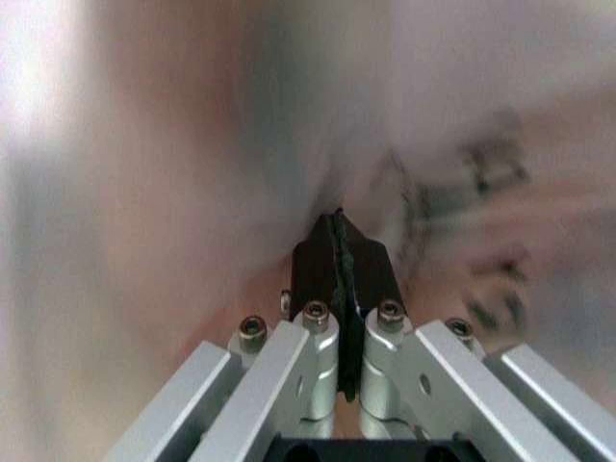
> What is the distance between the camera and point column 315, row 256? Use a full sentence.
The camera sees point column 315, row 256 at a depth of 11.6 cm.
